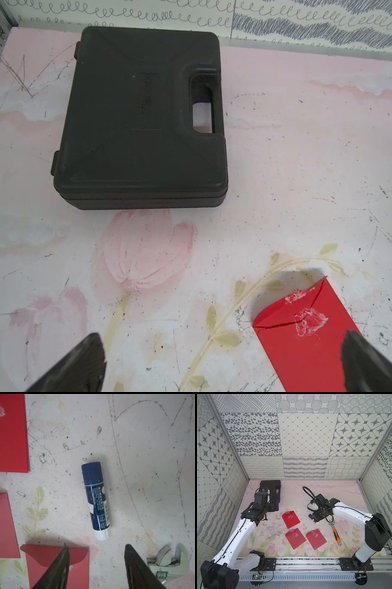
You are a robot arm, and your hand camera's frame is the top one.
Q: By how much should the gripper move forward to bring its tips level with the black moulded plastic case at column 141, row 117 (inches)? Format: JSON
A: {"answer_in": 9.5}
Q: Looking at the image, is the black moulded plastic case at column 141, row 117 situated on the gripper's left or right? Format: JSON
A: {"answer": "left"}
